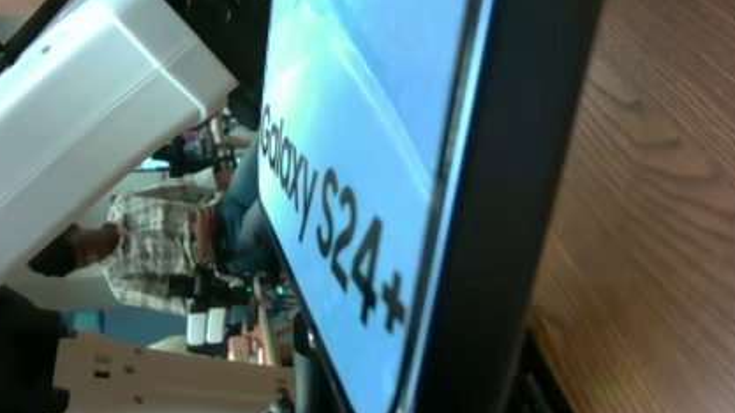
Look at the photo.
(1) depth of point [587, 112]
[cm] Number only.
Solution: 41
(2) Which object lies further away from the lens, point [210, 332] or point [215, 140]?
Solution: point [215, 140]
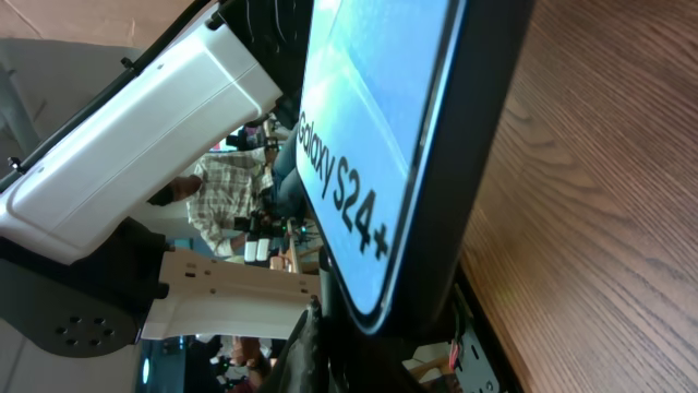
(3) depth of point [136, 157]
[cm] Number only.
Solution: 20
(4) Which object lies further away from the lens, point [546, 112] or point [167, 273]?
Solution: point [546, 112]
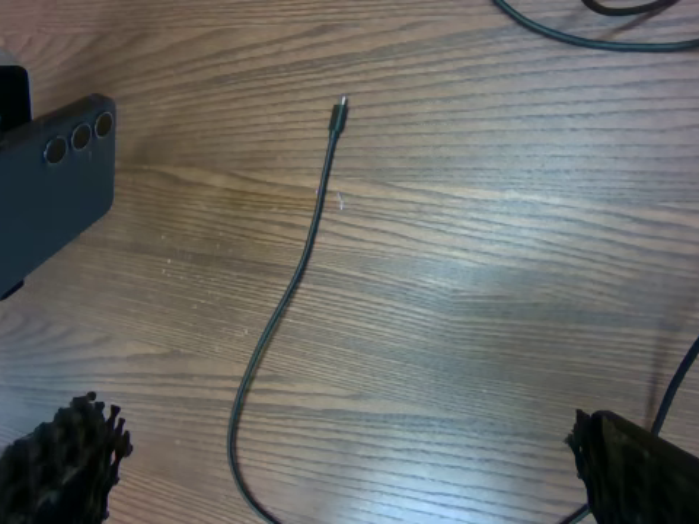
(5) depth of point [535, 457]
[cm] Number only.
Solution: 32
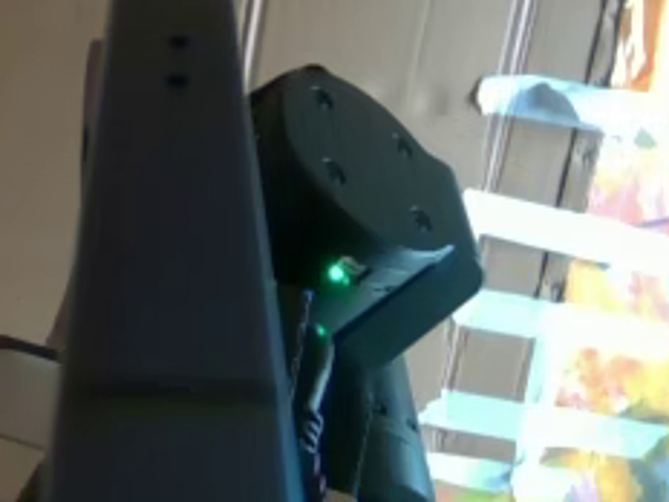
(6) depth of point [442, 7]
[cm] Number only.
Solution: 107
